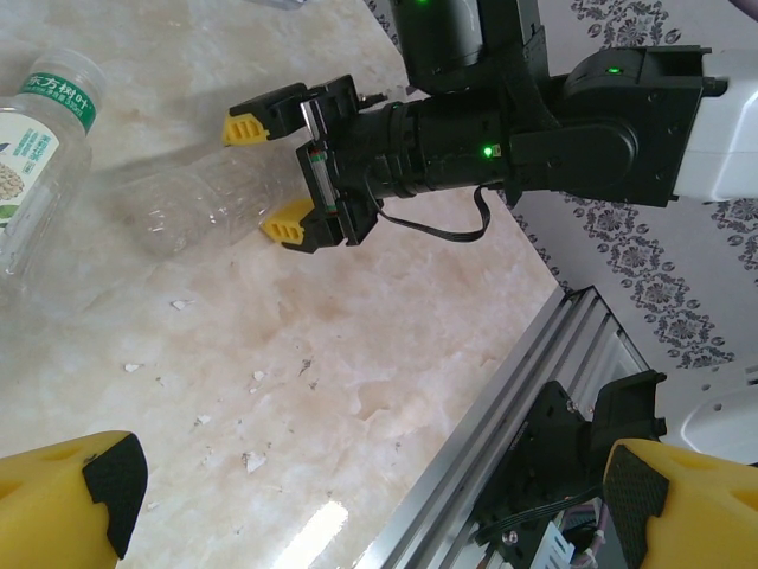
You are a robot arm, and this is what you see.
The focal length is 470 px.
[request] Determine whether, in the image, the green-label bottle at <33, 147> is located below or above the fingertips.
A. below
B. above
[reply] B. above
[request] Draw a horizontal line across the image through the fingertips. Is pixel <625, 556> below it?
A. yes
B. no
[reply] A. yes
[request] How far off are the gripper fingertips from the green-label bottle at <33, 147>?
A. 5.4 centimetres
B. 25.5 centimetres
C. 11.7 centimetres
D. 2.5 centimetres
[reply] B. 25.5 centimetres
